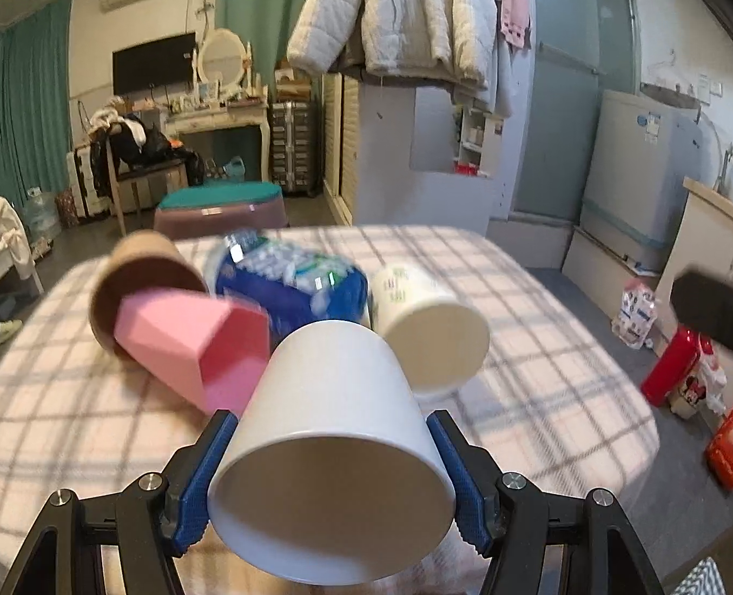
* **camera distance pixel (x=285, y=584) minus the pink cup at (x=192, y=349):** -43 mm.
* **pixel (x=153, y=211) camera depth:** 2063 mm.
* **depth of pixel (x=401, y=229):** 449 mm.
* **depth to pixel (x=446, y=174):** 1269 mm.
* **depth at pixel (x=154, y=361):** 162 mm.
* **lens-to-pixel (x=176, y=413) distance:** 174 mm.
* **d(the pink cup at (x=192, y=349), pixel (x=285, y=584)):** 121 mm.
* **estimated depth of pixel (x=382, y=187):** 1255 mm.
